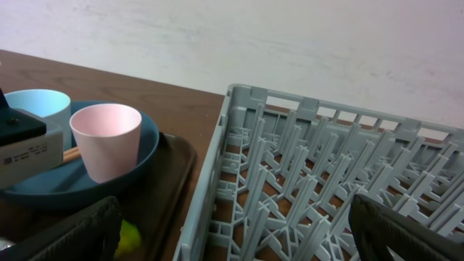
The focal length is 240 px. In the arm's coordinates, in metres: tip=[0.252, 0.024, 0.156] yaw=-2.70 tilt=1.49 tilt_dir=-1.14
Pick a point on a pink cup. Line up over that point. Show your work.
Pink cup: pixel (105, 124)
Where the gripper would land: below the picture
Gap right in the picture ≈ -0.150 m
Gap up in the picture ≈ 0.202 m
Picture right, in the arm's axes = (cos(yaw), sin(yaw)) = (cos(-2.70), sin(-2.70)) = (-0.904, -0.427)
Picture up, in the arm's axes = (-sin(yaw), cos(yaw)) = (0.427, -0.904)
Move = gap right * picture right + gap up * picture up = -0.150 * (-0.904, -0.427) + 0.202 * (0.427, -0.904) = (0.222, -0.119) m
Target = tip + move = (0.252, 0.024) + (0.222, -0.119) = (0.474, -0.095) m
Distance to move = sqrt(0.222^2 + (-0.119)^2) = 0.252 m
Already lined up (within 0.02 m)? 0.252 >= 0.02, so no
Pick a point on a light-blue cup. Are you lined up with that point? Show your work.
Light-blue cup: pixel (46, 102)
Where the gripper would land: below the picture
Gap right in the picture ≈ -0.229 m
Gap up in the picture ≈ 0.211 m
Picture right, in the arm's axes = (cos(yaw), sin(yaw)) = (cos(-2.70), sin(-2.70)) = (-0.904, -0.427)
Picture up, in the arm's axes = (-sin(yaw), cos(yaw)) = (0.427, -0.904)
Move = gap right * picture right + gap up * picture up = -0.229 * (-0.904, -0.427) + 0.211 * (0.427, -0.904) = (0.297, -0.093) m
Target = tip + move = (0.252, 0.024) + (0.297, -0.093) = (0.549, -0.069) m
Distance to move = sqrt(0.297^2 + (-0.093)^2) = 0.311 m
Lined up (within 0.02 m)? 0.311 >= 0.02, so no
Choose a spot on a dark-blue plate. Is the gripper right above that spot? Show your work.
Dark-blue plate: pixel (68, 195)
Where the gripper would land: below the picture
Gap right in the picture ≈ -0.140 m
Gap up in the picture ≈ 0.098 m
Picture right, in the arm's axes = (cos(yaw), sin(yaw)) = (cos(-2.70), sin(-2.70)) = (-0.904, -0.427)
Picture up, in the arm's axes = (-sin(yaw), cos(yaw)) = (0.427, -0.904)
Move = gap right * picture right + gap up * picture up = -0.140 * (-0.904, -0.427) + 0.098 * (0.427, -0.904) = (0.168, -0.029) m
Target = tip + move = (0.252, 0.024) + (0.168, -0.029) = (0.420, -0.005) m
Distance to move = sqrt(0.168^2 + (-0.029)^2) = 0.170 m
Lined up (within 0.02 m)? 0.170 >= 0.02, so no
